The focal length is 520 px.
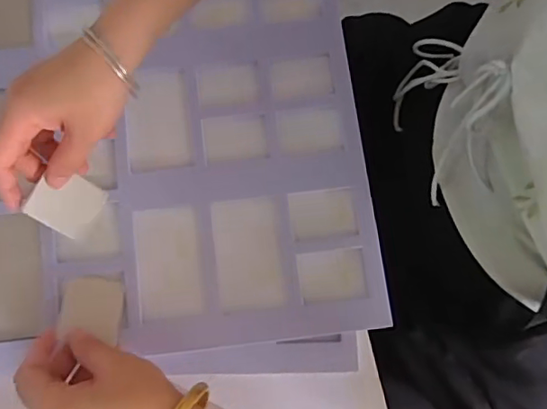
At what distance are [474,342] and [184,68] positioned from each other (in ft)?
1.154

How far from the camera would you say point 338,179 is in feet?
1.464

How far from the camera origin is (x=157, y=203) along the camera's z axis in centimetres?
43.2

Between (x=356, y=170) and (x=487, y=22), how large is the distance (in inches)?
5.99

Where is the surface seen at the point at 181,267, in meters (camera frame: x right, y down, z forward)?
(-0.077, 0.051, 0.434)

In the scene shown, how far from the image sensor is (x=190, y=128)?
0.437 meters

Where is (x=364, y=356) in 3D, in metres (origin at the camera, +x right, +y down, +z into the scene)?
(0.074, 0.123, 0.455)

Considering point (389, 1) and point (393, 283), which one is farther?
point (389, 1)

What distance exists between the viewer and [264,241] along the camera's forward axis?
0.440m

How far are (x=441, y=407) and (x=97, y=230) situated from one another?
34.5cm

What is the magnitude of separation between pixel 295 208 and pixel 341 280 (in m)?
0.069

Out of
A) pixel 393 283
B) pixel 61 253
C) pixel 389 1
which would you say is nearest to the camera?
pixel 61 253

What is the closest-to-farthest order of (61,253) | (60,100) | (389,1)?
(60,100)
(61,253)
(389,1)

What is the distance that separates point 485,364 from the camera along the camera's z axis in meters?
0.498

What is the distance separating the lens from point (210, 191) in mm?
437

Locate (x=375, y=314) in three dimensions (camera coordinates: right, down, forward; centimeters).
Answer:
(8.0, 8.5, 43.6)

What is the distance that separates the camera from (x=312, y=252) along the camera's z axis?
0.439 metres

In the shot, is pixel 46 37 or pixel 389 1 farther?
pixel 389 1

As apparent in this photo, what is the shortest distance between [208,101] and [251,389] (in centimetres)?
24.4

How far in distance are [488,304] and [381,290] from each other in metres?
0.112

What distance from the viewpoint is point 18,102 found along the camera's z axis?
31.5cm

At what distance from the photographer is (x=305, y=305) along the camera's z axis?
17.20 inches

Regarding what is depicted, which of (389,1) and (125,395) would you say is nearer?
(125,395)
